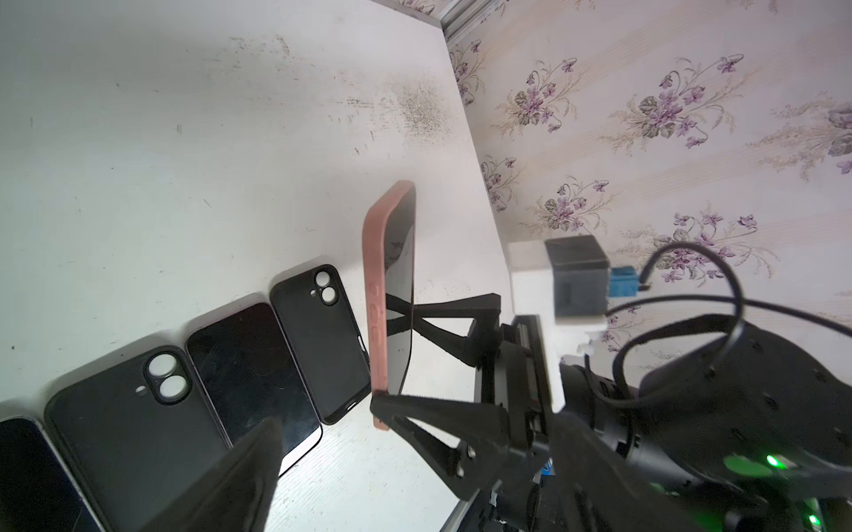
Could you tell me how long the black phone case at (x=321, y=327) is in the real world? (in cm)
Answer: 15.0 cm
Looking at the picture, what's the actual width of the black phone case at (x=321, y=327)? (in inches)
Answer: 3.0 in
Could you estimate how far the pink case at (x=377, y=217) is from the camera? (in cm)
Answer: 14.4 cm
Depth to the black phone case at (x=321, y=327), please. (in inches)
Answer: 12.7 in
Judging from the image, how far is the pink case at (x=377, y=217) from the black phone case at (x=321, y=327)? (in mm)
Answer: 217 mm
